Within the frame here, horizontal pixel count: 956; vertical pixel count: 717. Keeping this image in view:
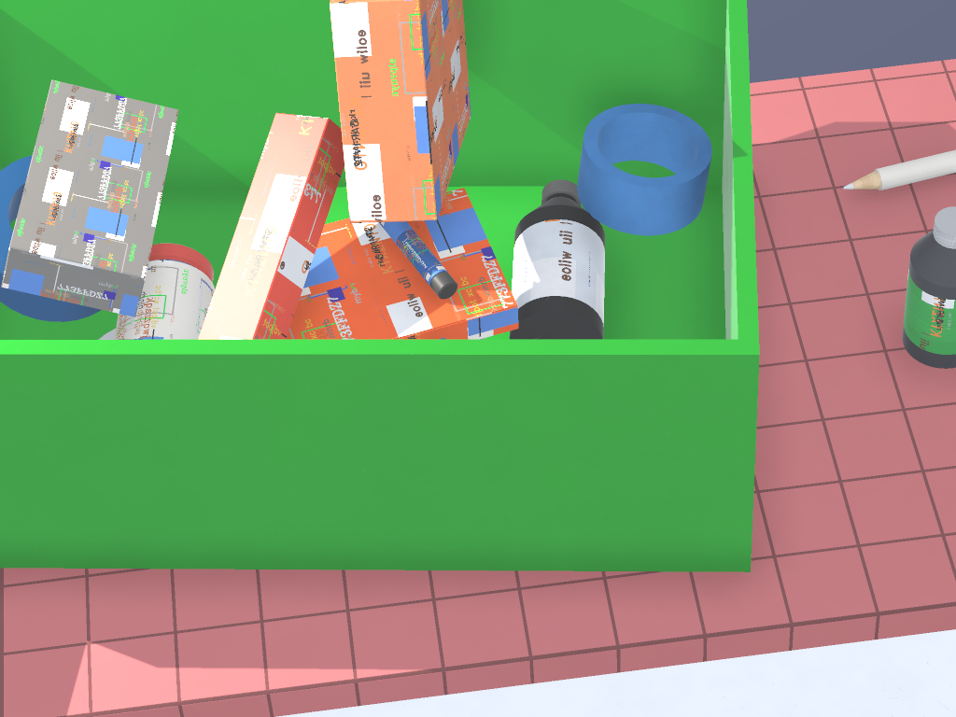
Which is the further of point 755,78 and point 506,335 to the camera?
point 755,78

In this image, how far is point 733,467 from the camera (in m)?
1.780

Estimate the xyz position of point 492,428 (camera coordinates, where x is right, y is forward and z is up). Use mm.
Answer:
(9, 1762, -46)

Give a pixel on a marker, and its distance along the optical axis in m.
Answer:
[421, 258], 1.853 m

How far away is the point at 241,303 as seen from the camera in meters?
1.802

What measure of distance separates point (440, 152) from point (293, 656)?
35.9cm

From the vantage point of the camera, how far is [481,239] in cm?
188.4

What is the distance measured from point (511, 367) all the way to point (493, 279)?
153 millimetres

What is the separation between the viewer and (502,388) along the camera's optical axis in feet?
5.689

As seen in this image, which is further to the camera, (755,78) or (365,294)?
(755,78)

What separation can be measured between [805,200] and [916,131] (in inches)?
4.79

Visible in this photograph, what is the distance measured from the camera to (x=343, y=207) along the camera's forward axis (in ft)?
6.974

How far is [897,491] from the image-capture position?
1.903 m

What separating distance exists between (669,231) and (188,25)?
395mm

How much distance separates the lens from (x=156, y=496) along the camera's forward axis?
182.9 centimetres

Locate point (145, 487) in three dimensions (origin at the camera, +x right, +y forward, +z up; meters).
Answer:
(-0.226, 1.823, -0.088)

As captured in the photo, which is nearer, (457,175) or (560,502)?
(560,502)

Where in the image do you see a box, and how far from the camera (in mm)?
(91, 199), 1848 mm

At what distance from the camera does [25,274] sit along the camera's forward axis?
5.946ft
